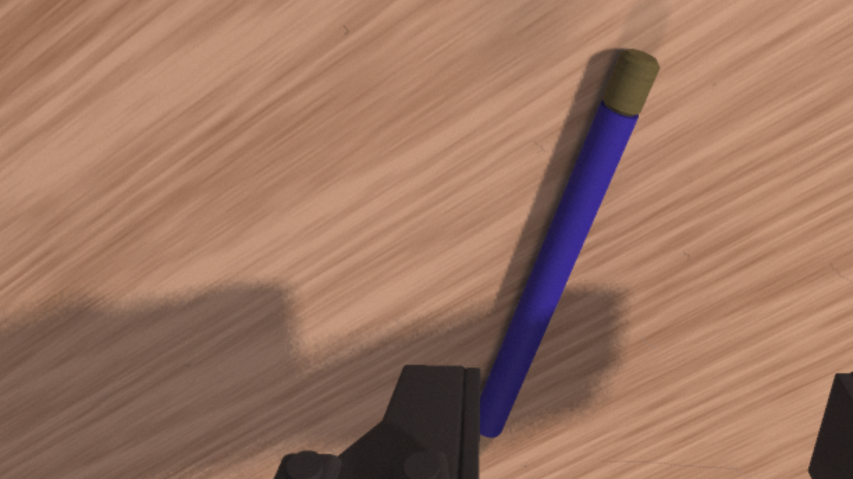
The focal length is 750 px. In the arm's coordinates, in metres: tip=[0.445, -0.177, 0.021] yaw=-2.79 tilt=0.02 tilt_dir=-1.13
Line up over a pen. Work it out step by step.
Pen: at (567, 236)
Going straight down, the gripper lands at: (612, 274)
Offset right in the picture ~ -0.012 m
Offset up in the picture ~ 0.015 m
Picture right, in the arm's axes = (cos(yaw), sin(yaw)) = (cos(-2.79), sin(-2.79)) = (-0.939, -0.344)
Picture up, in the arm's axes = (-sin(yaw), cos(yaw)) = (0.344, -0.939)
Move = offset right * picture right + offset up * picture up = -0.012 * (-0.939, -0.344) + 0.015 * (0.344, -0.939) = (0.016, -0.010) m
New position = tip + move = (0.445, -0.177) + (0.016, -0.010) = (0.461, -0.187) m
Length of the move = sqrt(0.016**2 + (-0.010)**2) = 0.019 m
Lined up before the move (within 0.02 m)? 0.019 < 0.02, so yes
